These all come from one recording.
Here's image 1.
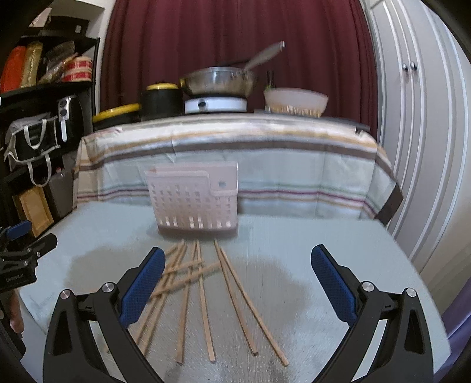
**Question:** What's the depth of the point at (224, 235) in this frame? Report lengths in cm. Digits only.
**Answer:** 37.4

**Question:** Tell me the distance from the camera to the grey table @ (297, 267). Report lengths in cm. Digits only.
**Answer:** 29.0

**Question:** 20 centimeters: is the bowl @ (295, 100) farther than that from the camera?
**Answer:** yep

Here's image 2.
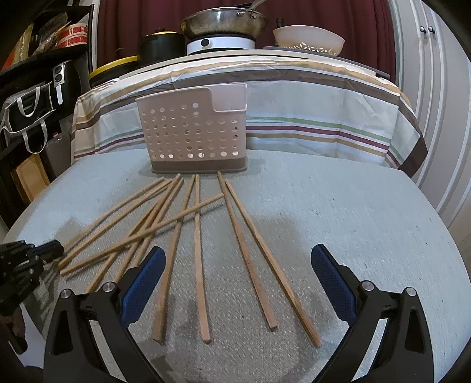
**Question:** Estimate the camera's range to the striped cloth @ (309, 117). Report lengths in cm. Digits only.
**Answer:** 38.9

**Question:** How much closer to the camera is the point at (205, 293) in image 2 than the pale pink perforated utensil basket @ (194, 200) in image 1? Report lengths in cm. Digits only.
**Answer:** 19.6

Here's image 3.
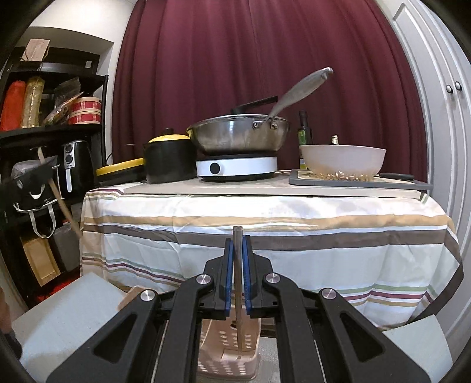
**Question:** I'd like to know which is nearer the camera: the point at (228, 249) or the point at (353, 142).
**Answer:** point at (228, 249)

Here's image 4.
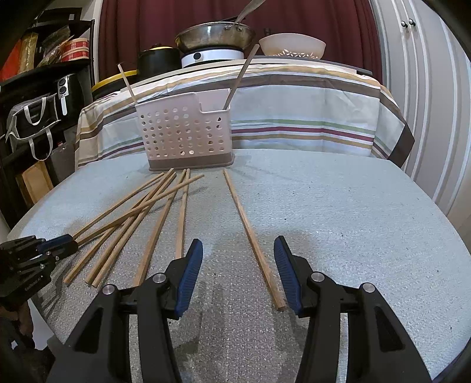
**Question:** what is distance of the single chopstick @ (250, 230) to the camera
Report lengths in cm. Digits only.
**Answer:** 18.2

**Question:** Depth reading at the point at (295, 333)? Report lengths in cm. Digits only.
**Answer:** 9.5

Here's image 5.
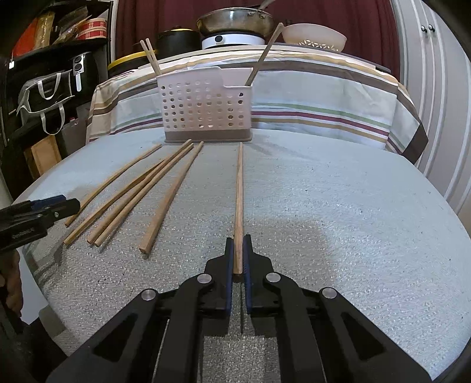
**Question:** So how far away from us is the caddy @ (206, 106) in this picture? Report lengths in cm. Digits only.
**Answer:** 29.2

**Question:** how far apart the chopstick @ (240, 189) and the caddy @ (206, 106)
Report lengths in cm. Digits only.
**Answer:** 19.5

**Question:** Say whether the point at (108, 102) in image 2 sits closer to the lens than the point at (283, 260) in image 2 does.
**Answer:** nope

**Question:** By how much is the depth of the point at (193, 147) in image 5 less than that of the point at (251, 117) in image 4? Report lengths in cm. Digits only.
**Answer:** 14.6

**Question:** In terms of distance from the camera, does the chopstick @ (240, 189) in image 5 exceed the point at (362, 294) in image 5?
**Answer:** yep

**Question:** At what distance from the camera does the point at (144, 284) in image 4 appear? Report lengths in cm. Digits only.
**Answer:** 6.8

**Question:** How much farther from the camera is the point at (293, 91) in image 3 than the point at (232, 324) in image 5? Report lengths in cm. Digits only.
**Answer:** 18.5

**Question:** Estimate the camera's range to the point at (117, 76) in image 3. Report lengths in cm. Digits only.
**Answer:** 81.7

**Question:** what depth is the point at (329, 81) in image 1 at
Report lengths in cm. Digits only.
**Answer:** 74.7

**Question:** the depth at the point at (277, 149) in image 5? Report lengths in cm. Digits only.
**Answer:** 28.7

